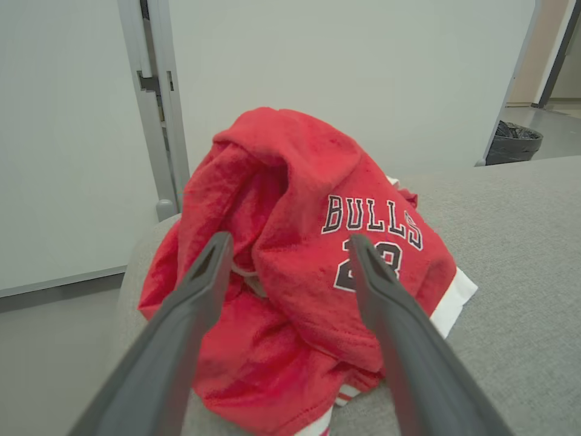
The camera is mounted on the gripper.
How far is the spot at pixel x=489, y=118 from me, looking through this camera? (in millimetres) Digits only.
925

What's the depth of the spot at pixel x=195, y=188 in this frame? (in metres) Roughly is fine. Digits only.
0.16

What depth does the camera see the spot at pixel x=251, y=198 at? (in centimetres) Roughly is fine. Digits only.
16

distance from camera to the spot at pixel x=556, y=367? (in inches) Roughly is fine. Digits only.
8

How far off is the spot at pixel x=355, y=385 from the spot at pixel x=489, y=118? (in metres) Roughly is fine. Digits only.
1.03

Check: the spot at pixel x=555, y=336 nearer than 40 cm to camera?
Yes.

